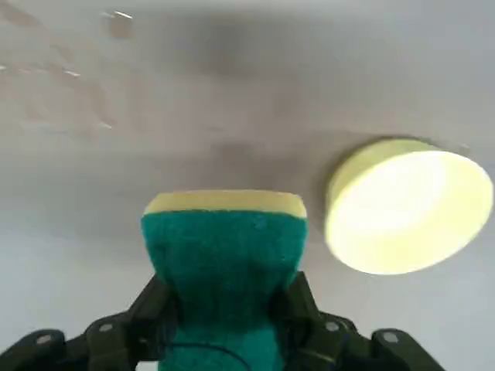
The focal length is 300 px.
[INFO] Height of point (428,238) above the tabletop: 0.035 m
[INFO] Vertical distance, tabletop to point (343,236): 0.034 m
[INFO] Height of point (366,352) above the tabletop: 0.165 m
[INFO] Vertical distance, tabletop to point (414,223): 0.020 m
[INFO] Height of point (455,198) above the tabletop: 0.028 m
